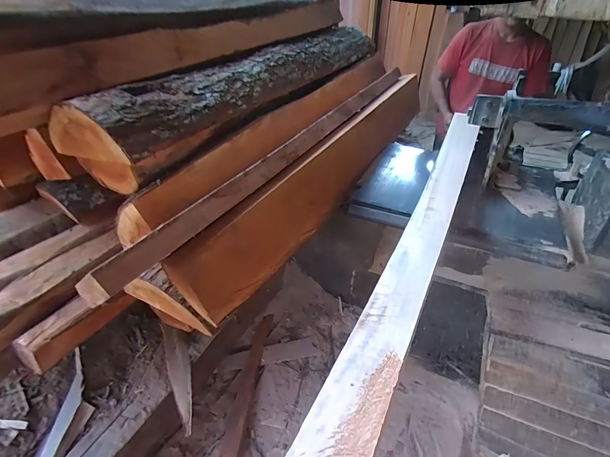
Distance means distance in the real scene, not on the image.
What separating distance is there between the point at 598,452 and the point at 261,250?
1.40 metres

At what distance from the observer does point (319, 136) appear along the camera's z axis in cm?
128.0

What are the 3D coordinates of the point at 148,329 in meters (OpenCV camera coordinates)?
(-0.618, 0.400, 1.304)

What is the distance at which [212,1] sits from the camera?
52.17 inches

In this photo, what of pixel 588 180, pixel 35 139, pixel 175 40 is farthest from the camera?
pixel 588 180

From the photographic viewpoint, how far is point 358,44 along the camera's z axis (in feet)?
6.72

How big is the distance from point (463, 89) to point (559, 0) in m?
1.19

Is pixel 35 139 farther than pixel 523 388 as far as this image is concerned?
No

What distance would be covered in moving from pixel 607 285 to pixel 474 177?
590 millimetres

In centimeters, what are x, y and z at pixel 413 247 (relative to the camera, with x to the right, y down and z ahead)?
(30.3, 5.4, 91.8)

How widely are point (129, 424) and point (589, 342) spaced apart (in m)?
1.59

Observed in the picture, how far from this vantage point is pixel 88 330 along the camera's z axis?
1055mm

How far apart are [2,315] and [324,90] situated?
1.53m

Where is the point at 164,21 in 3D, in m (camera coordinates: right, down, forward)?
(-0.479, -0.706, 1.124)

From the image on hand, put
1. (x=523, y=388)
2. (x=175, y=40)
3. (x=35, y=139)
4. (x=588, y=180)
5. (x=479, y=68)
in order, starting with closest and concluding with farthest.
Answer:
(x=35, y=139) < (x=175, y=40) < (x=523, y=388) < (x=588, y=180) < (x=479, y=68)

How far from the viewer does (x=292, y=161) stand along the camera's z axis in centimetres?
115.7

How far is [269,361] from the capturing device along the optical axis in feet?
4.99

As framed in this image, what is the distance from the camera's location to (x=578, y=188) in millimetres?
1443

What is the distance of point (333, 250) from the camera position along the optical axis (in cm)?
161.4

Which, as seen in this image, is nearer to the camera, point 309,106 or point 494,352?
point 494,352

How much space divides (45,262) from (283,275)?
1000 mm

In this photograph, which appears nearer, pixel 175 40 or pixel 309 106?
pixel 175 40

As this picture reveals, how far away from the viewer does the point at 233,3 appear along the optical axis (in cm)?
139.5
